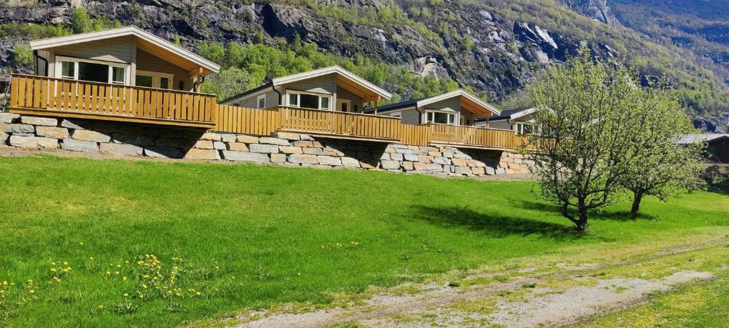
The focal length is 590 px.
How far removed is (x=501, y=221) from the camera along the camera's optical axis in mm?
20925

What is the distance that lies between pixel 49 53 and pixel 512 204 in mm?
19879

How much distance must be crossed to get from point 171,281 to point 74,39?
16430 millimetres

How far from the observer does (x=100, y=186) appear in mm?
16964

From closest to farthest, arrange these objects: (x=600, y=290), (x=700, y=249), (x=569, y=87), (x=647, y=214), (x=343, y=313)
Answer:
1. (x=343, y=313)
2. (x=600, y=290)
3. (x=700, y=249)
4. (x=569, y=87)
5. (x=647, y=214)

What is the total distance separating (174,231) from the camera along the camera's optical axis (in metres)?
14.1

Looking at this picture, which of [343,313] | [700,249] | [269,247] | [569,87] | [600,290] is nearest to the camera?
[343,313]

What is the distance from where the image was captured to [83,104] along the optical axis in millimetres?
21447

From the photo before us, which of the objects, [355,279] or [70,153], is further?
[70,153]

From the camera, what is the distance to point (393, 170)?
102 feet

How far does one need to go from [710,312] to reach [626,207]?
841 inches

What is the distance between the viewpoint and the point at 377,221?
18.6 m

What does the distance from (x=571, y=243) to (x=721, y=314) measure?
391 inches

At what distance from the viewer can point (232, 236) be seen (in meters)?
14.5

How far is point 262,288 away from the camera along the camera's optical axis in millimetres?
10647

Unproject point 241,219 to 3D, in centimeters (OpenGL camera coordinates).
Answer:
(-343, -153, -1639)

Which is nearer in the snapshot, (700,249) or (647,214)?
(700,249)

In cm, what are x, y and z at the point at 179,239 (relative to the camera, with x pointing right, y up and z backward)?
(-427, -175, -1357)

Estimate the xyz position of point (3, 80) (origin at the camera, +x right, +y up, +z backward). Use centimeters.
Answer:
(-4706, 1092, -7678)

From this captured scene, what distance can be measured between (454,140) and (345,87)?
7.03 metres

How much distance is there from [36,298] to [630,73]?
20.2 metres

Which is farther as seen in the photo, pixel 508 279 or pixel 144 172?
pixel 144 172

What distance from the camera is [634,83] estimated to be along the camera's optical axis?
20865mm
